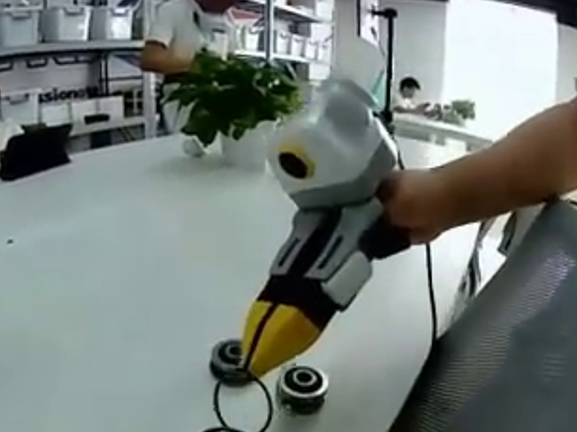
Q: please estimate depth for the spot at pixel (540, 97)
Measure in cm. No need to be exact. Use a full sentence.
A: Measured from the camera, the spot at pixel (540, 97) is 447 cm away.
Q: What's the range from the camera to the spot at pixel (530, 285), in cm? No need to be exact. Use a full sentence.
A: Seen from the camera, the spot at pixel (530, 285) lies at a depth of 29 cm.
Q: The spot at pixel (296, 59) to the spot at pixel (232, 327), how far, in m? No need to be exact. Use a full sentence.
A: The vector from the spot at pixel (296, 59) to the spot at pixel (232, 327) has a length of 4.33 m.
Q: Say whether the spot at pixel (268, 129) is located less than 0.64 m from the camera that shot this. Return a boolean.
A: False
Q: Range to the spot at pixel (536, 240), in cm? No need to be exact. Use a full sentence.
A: In this image, the depth of the spot at pixel (536, 240) is roughly 33 cm.
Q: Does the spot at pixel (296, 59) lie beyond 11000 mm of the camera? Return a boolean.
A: False
